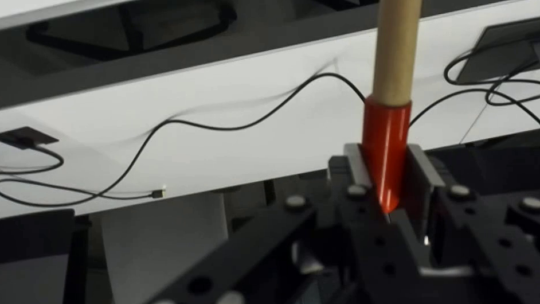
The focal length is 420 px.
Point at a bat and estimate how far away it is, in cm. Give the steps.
Position in the image: (399, 26)
Endpoints: (375, 61), (414, 66)
Apparent size = √((414 − 375)² + (66 − 61)²) = 39 px
Actual size ≈ 1.4 cm
Depth = focal length × actual size / apparent size = 420 × 1.4 / 39 = 15.1 cm
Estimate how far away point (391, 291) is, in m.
0.081
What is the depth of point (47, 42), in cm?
54.1
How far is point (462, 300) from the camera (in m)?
0.089
